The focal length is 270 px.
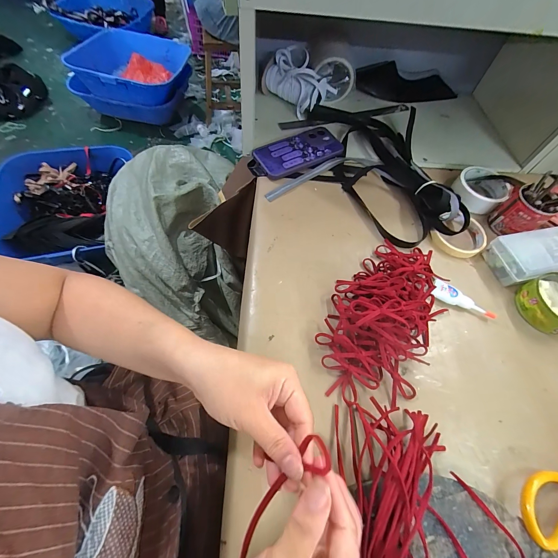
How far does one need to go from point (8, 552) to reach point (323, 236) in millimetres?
431

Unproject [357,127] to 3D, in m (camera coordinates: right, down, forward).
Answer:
(0.167, -0.320, 0.572)

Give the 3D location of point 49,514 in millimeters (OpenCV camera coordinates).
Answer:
(-152, 156, 179)

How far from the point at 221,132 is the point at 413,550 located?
1.772m

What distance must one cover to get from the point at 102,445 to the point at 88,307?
12.6cm

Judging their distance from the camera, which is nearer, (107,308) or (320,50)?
(107,308)

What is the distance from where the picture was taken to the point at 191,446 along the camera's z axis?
0.324m

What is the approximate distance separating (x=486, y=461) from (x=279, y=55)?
73.0 cm

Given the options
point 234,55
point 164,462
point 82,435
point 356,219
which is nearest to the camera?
point 82,435

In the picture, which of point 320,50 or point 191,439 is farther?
point 320,50

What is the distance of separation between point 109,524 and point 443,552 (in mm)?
301

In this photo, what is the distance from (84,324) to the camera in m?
0.259

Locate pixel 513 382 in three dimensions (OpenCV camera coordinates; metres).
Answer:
(0.305, 0.134, 0.352)

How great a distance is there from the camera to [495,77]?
61.0 centimetres

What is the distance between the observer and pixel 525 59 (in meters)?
0.554

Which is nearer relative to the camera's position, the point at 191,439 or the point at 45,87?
the point at 191,439

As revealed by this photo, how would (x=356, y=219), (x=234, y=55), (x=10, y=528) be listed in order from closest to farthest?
1. (x=10, y=528)
2. (x=356, y=219)
3. (x=234, y=55)

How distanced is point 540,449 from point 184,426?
16.97 inches

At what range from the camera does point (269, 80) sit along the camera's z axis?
550 millimetres

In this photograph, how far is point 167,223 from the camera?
29.90 inches

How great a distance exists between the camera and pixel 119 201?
807 mm

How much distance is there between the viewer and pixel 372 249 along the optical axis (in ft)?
1.429

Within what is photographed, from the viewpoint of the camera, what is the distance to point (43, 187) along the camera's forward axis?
108.7cm
